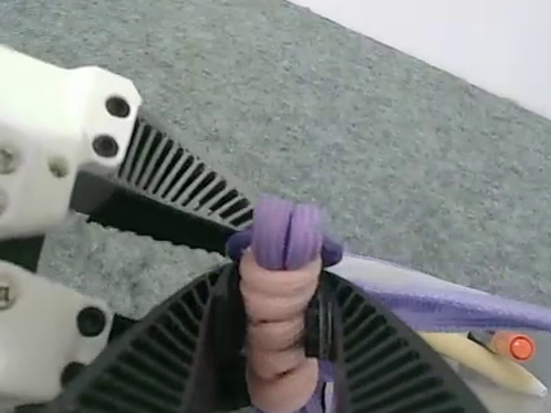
In this image, the depth of the point at (536,202) is roughly 42.8 centimetres.
In this image, the depth of the point at (186,198) is roughly 15.2 centimetres.
In this image, the depth of the point at (379,59) is roughly 52.6 centimetres.
In this image, the depth of the point at (202,64) is roughly 47.0 centimetres.
In this image, the depth of the point at (492,210) is roughly 41.3 centimetres.
In this image, the depth of the point at (203,259) is roughly 34.1 centimetres.
The estimated depth of the point at (46,1) from the camera is 49.0 centimetres.
The point at (202,64) and the point at (46,1) are 14.4 centimetres apart.
